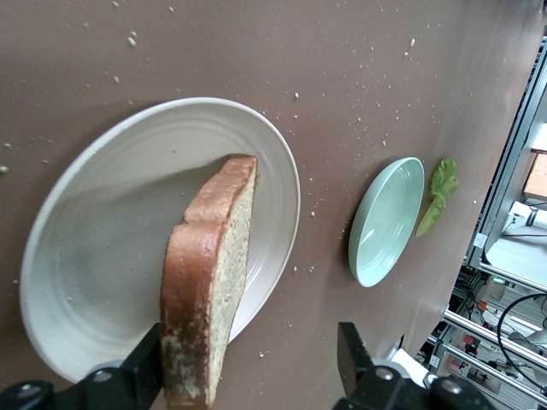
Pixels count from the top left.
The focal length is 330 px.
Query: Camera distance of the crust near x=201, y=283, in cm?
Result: That's 11.3 cm.
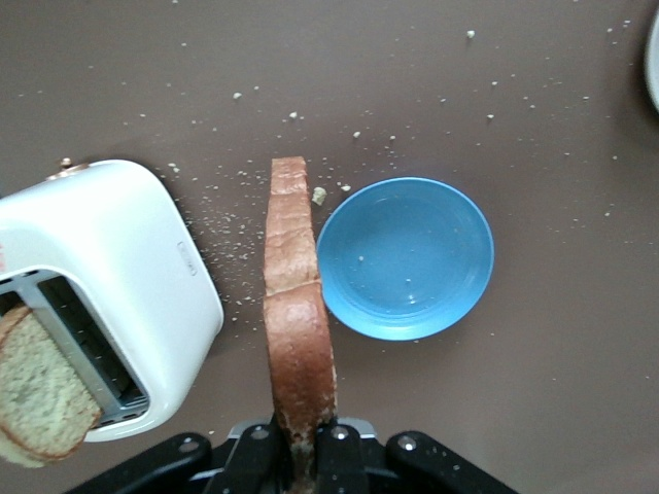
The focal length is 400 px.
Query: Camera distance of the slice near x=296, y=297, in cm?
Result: That's 11.6 cm.
